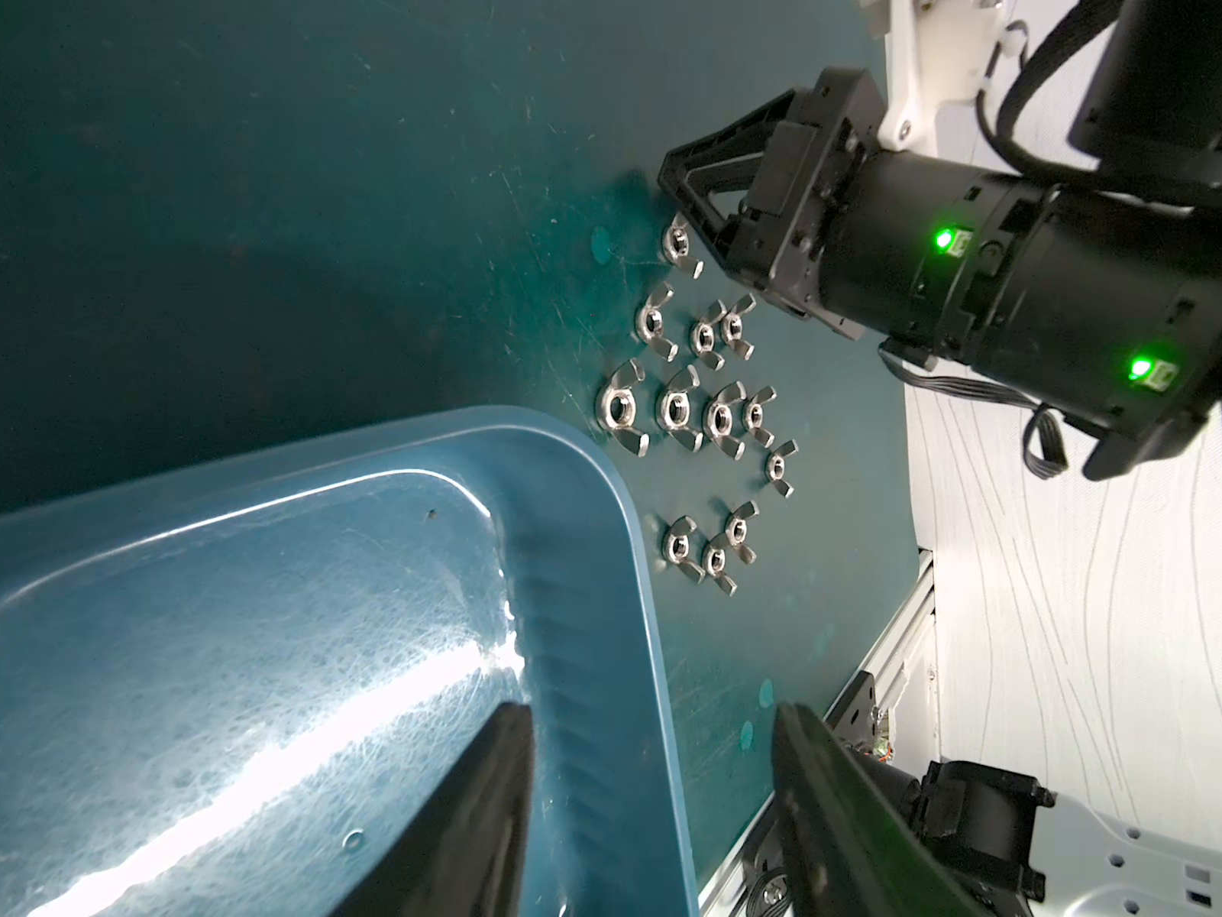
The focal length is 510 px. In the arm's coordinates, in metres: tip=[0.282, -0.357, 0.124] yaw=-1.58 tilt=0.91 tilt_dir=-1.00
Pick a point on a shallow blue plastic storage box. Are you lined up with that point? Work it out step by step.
Shallow blue plastic storage box: pixel (228, 647)
Where the gripper would land if it went straight down: (416, 607)
Offset right in the picture ≈ -0.048 m
Offset up in the picture ≈ 0.002 m
Picture right, in the arm's axes = (cos(yaw), sin(yaw)) = (cos(-1.58), sin(-1.58)) = (-0.009, -1.000)
Picture up, in the arm's axes = (-sin(yaw), cos(yaw)) = (1.000, -0.009)
Move = offset right × picture right + offset up × picture up = -0.048 × (-0.009, -1.000) + 0.002 × (1.000, -0.009) = (0.002, 0.048) m
Target = tip + move = (0.282, -0.357) + (0.002, 0.048) = (0.284, -0.309) m
Distance to move = √(0.002² + 0.048²) = 0.048 m
Lined up (within 0.02 m)? 0.048 ≥ 0.02, so no
